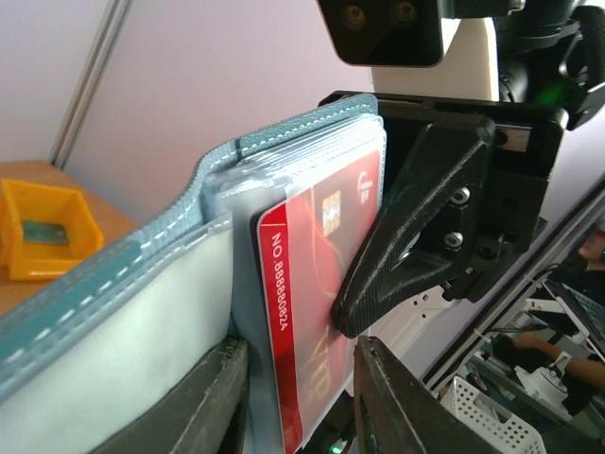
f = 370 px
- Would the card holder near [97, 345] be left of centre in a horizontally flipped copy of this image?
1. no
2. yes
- 1
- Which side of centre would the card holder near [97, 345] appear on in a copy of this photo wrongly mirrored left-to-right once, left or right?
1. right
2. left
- 1
